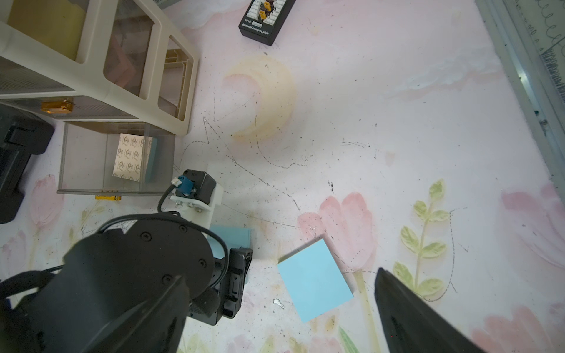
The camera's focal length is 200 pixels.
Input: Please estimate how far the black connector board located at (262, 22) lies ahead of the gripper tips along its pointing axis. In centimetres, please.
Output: Approximately 35.0 cm.
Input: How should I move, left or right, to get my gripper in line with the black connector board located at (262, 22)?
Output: Left.
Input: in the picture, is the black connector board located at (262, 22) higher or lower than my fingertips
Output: Higher.
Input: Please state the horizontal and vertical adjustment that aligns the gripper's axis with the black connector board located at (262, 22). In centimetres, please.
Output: Left by 3.4 cm; up by 15.2 cm.
